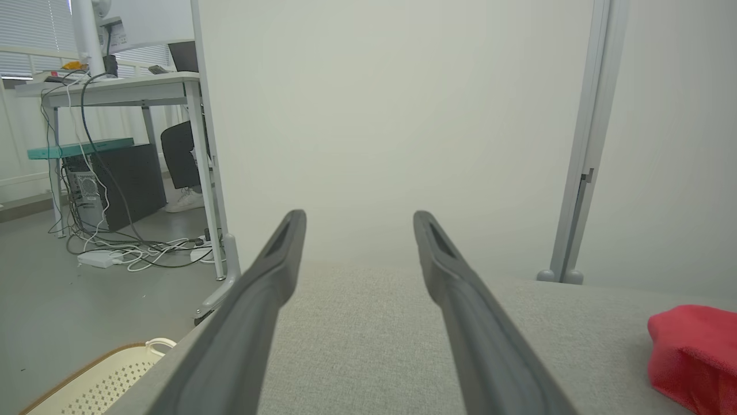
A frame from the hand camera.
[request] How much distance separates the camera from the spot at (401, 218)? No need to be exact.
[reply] about 77 centimeters
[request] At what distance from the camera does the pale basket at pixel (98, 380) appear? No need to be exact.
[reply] about 54 centimeters
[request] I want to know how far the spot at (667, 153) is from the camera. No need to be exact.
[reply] about 58 centimeters
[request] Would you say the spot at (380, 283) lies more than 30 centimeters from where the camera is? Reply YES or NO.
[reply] YES
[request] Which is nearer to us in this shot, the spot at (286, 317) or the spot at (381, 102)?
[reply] the spot at (286, 317)
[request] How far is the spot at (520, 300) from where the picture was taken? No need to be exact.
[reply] about 39 centimeters
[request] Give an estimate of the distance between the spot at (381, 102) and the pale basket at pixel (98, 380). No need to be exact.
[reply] about 87 centimeters
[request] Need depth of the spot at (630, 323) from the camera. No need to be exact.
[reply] about 34 centimeters
